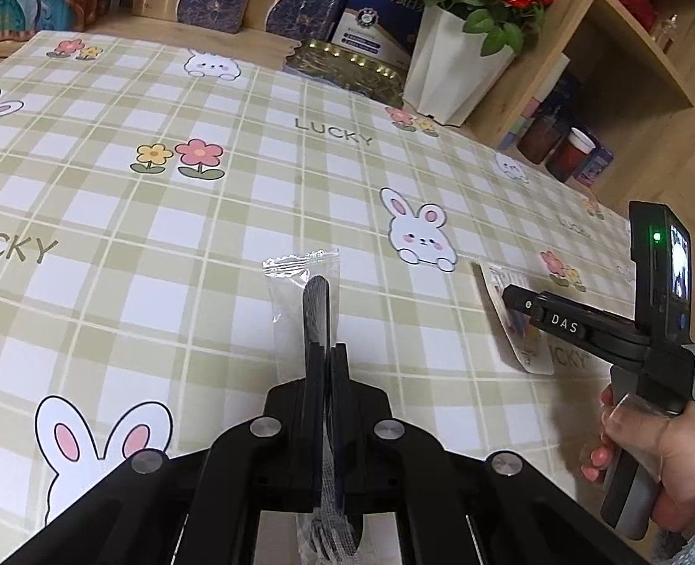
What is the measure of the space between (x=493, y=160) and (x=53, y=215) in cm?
56.5

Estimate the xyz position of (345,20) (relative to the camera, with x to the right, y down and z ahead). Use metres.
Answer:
(0.004, -0.532, 0.648)

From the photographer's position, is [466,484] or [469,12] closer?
[466,484]

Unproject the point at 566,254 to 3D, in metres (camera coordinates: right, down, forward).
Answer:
(0.298, -0.032, 0.458)

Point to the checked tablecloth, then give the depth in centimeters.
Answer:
[110,227], 21.7 centimeters

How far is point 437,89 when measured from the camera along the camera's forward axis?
562mm

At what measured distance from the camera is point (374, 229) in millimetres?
322

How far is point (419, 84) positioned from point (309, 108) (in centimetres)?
27.0

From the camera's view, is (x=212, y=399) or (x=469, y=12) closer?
(x=212, y=399)

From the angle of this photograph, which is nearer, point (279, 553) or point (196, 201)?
point (279, 553)

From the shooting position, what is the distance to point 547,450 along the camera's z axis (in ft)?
0.826

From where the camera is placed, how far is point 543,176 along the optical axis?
0.610 meters

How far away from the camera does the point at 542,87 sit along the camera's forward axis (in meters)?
0.557

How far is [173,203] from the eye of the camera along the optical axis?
0.251 metres

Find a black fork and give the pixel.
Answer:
(308, 294)

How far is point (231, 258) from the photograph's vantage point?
24.5 centimetres

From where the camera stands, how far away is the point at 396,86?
0.648m

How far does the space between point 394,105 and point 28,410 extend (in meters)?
0.633

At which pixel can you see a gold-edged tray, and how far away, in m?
(345, 67), 0.619 m

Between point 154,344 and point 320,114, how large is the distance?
1.078 ft
